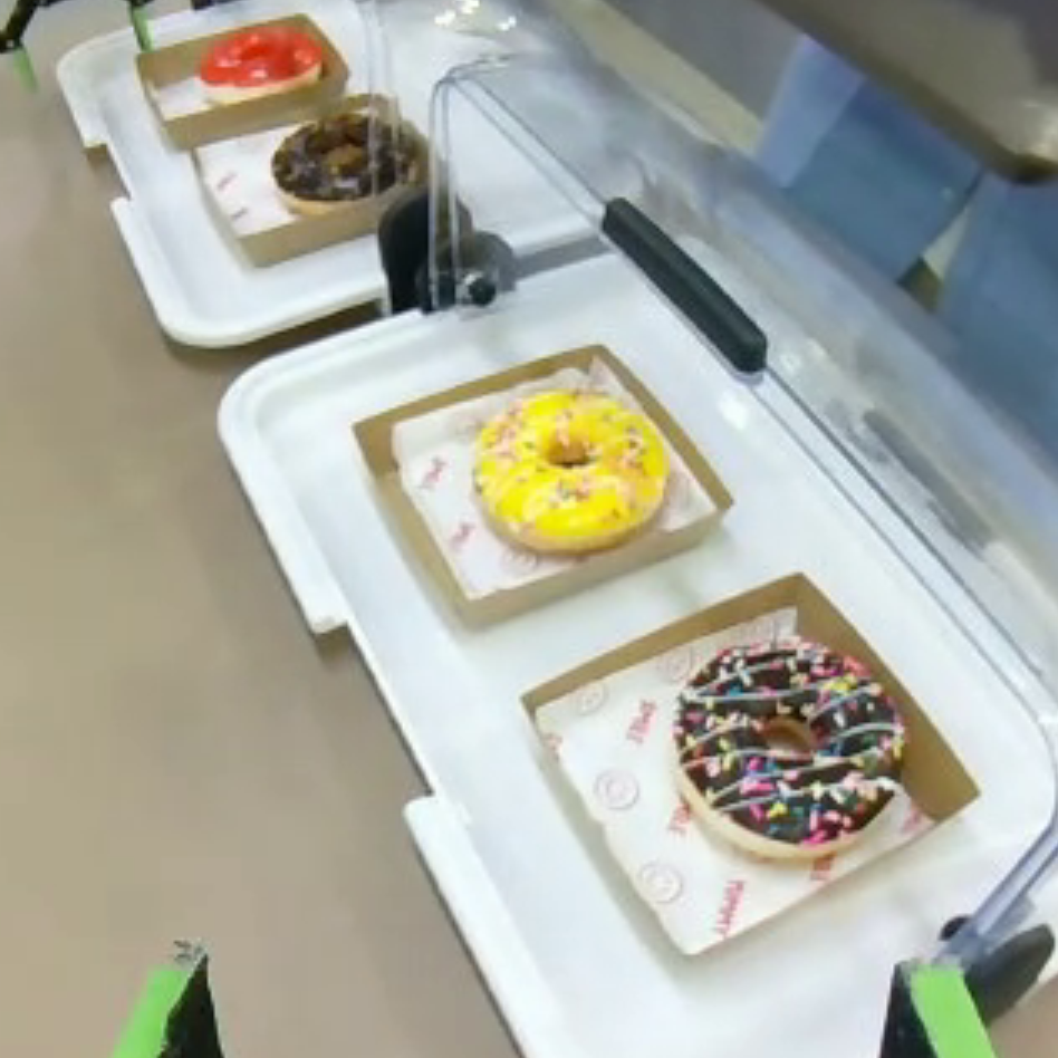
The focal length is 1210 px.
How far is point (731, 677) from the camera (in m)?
0.477
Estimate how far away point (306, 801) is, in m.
0.499
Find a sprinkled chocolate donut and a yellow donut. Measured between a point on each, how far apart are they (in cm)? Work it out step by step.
Sprinkled chocolate donut: at (791, 741), depth ≈ 45.9 cm
Yellow donut: at (567, 467), depth ≈ 56.6 cm
Offset across the image ≈ 14.6 cm
Depth offset = 56.6 - 45.9 = 10.7 cm
Straight-line distance = √(offset across the image² + depth offset²) = √(14.6² + 10.7²) = 18.1 cm
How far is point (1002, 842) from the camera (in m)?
0.449
